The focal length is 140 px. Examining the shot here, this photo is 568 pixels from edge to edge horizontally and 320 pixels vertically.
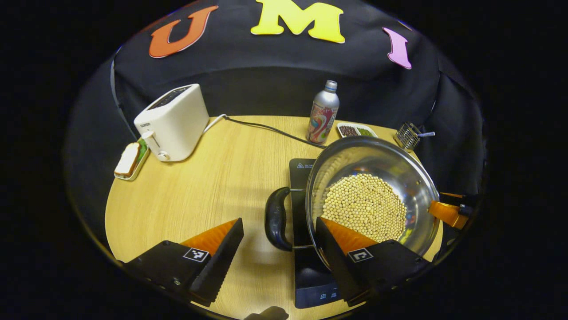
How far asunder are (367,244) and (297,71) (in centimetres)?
51.2

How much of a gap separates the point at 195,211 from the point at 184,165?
0.14 meters

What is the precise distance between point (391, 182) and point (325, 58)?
1.507ft

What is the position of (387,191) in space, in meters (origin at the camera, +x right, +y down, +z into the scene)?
(0.197, 0.063, 0.211)

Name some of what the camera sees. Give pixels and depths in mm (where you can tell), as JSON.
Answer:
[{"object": "toaster", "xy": [173, 122], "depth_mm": 224}, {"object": "induction cooktop", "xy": [310, 276]}, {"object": "pot", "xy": [372, 196], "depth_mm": 207}, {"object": "bottle", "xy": [323, 113], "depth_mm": 296}]

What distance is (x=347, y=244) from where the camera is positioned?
8.6cm

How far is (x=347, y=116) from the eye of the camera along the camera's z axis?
50.3cm

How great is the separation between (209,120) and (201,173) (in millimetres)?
247

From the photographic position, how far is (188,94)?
0.26 m

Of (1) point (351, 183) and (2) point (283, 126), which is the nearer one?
(1) point (351, 183)

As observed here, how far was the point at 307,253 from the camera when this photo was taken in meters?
0.15

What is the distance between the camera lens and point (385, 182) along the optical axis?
0.22 m

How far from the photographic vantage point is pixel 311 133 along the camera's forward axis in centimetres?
35.4

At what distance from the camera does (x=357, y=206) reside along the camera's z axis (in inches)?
7.70

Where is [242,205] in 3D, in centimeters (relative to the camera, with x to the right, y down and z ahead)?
(-7.7, 9.1, 25.0)

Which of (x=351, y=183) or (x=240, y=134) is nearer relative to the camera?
(x=351, y=183)

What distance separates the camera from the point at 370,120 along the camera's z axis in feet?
1.68

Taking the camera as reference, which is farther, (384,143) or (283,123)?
(283,123)
